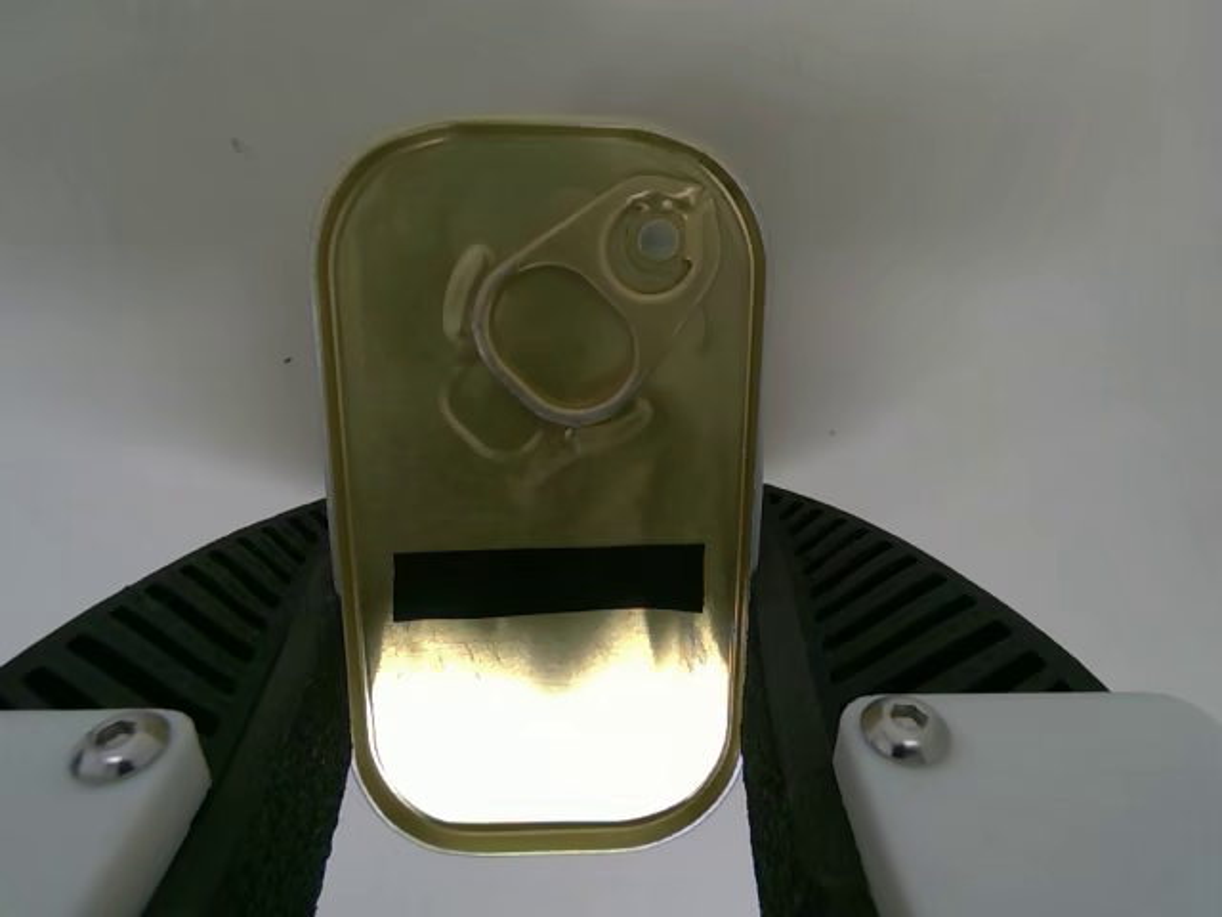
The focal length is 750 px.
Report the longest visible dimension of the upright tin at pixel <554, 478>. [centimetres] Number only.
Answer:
9.6
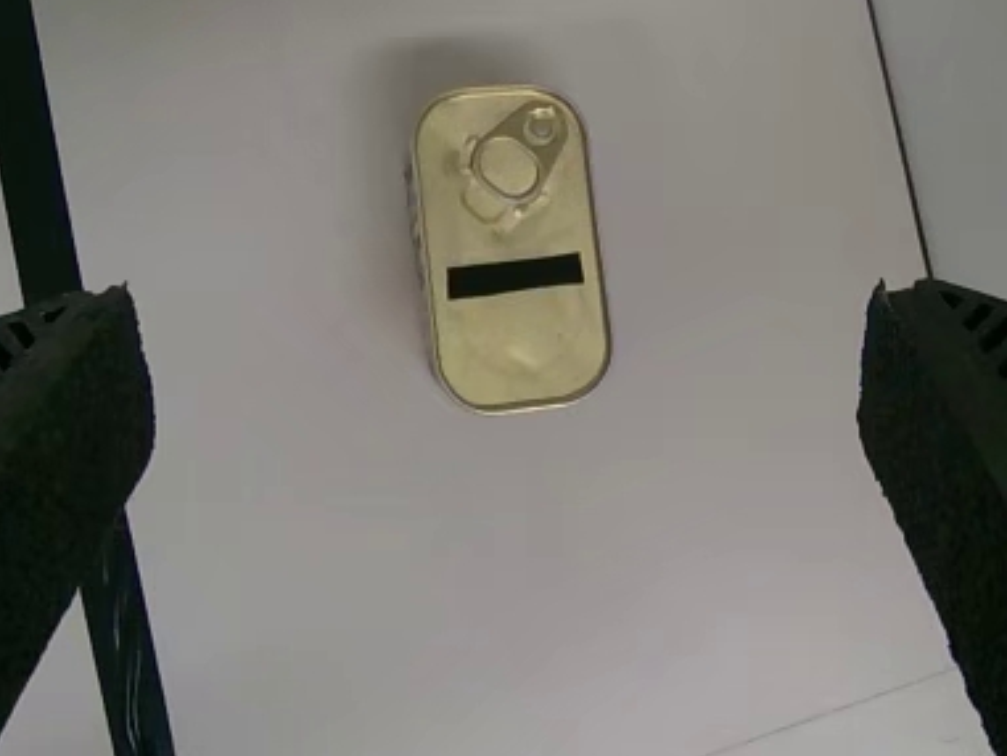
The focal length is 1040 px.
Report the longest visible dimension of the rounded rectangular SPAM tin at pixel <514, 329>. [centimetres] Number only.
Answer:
10.2
